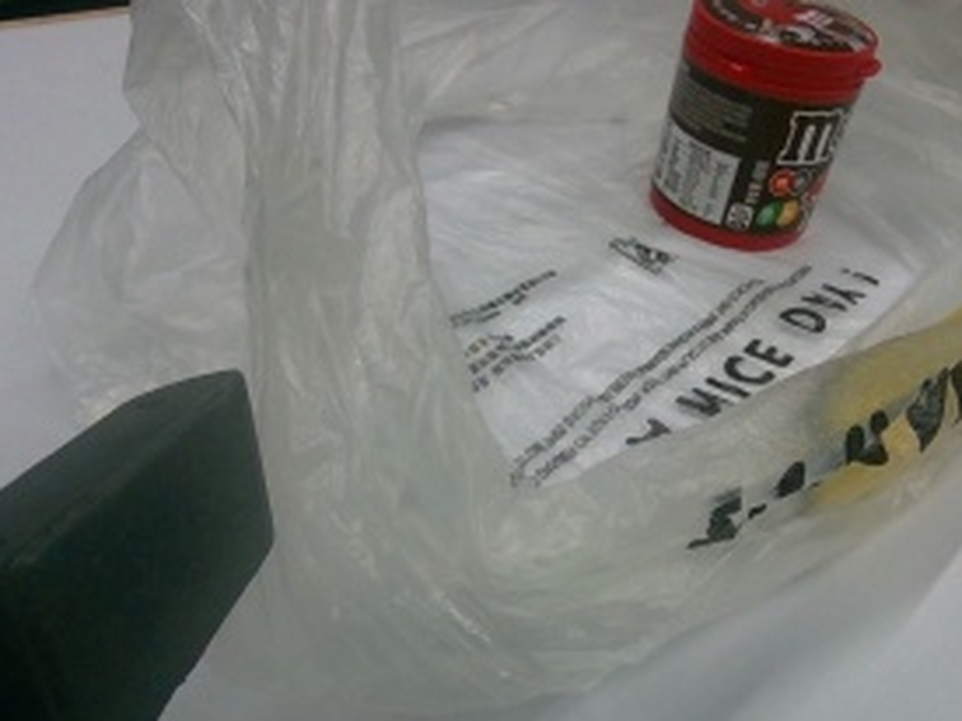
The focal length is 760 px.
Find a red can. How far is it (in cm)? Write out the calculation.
Position in the image: (757, 120)
Edges: (669, 101), (840, 139)
Apparent size = √((840 - 669)² + (139 - 101)²) = 175 px
Real size ≈ 6.1 cm
Depth = focal length × real size / apparent size = 760 × 6.1 / 175 = 26.5 cm
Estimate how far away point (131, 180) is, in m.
0.196
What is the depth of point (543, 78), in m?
0.337
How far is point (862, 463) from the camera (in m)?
0.171
